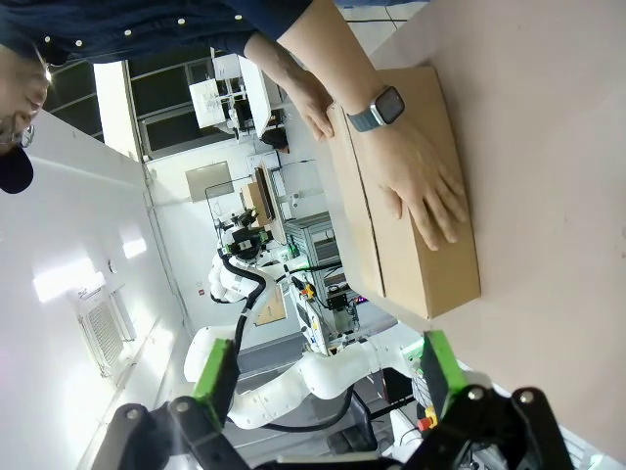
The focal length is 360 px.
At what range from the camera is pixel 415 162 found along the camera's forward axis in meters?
0.419

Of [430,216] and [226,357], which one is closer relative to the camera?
[226,357]

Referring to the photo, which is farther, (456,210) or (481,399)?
(456,210)

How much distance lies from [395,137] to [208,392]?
377mm

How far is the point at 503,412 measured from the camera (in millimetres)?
85

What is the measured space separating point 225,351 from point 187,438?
4.9 cm

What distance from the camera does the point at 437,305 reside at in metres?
0.481

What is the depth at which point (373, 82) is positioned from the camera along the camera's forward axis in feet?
1.220

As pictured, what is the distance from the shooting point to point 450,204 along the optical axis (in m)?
0.444

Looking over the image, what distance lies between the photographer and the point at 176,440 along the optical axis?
92 mm

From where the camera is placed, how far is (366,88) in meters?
0.372

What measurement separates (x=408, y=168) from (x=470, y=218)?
137 millimetres

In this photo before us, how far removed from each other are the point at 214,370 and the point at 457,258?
0.437 m

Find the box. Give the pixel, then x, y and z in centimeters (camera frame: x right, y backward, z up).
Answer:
(430, 265), at (16.9, -47.1, -2.7)

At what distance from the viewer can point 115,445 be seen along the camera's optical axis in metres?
0.078

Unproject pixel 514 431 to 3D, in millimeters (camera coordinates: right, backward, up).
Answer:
(58, -79, -52)

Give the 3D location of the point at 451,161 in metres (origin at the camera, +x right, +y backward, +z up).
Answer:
(0.198, -0.456, 0.117)
